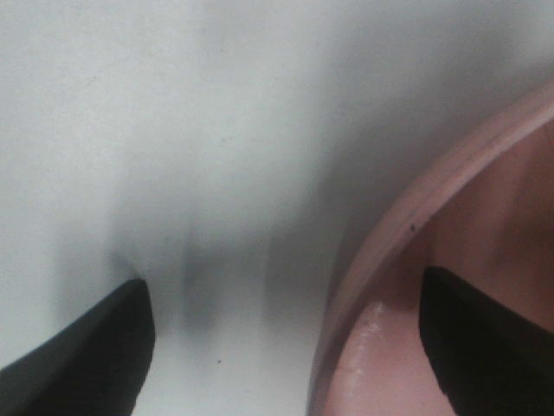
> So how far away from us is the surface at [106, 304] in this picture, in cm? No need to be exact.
Maybe 10 centimeters.
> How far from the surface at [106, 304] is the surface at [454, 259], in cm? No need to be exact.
About 9 centimeters apart.
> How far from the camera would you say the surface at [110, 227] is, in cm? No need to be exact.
11 centimeters or so.
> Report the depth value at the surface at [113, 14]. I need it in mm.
Around 96 millimeters.
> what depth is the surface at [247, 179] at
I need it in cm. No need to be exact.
About 11 centimeters from the camera.
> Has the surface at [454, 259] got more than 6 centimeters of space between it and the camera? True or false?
true
